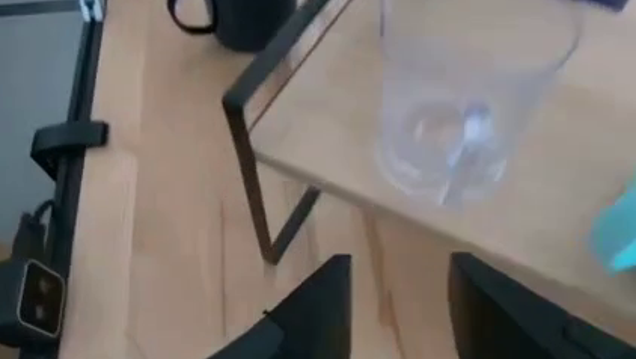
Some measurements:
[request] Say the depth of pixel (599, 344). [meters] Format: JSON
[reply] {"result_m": 0.061}
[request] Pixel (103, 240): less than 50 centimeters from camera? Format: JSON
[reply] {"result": true}
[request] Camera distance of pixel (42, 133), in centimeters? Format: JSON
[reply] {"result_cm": 43.8}
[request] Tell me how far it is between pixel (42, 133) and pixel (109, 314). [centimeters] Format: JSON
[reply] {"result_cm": 18.3}
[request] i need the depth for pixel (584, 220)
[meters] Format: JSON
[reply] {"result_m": 0.219}
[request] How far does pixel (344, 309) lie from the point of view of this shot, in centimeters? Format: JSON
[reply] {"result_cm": 8.2}
